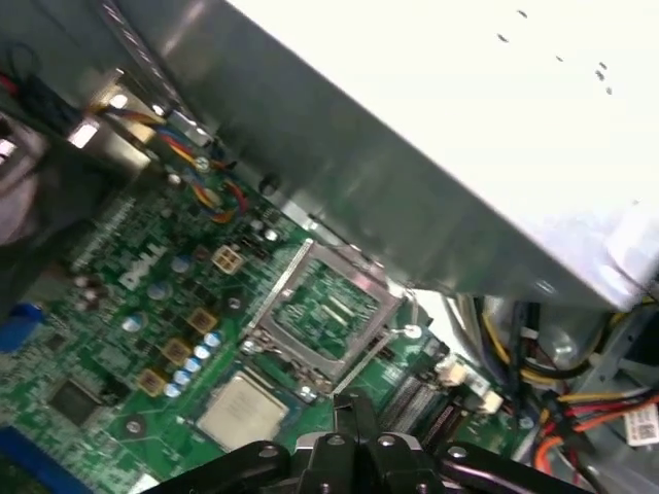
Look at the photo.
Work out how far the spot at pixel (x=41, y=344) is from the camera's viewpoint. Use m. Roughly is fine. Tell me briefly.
Along the camera's viewing axis, the spot at pixel (x=41, y=344) is 0.19 m out.

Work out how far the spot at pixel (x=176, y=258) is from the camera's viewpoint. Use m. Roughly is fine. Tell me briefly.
Along the camera's viewing axis, the spot at pixel (x=176, y=258) is 0.19 m out.

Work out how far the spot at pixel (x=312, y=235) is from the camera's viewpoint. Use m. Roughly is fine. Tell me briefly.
Along the camera's viewing axis, the spot at pixel (x=312, y=235) is 0.20 m out.

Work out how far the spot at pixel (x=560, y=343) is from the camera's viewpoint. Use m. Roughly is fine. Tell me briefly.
Along the camera's viewing axis, the spot at pixel (x=560, y=343) is 0.21 m out.

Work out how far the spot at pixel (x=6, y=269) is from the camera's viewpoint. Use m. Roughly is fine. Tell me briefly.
Along the camera's viewing axis, the spot at pixel (x=6, y=269) is 0.14 m out.

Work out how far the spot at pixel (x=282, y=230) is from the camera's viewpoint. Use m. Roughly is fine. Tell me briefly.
Along the camera's viewing axis, the spot at pixel (x=282, y=230) is 0.20 m out.

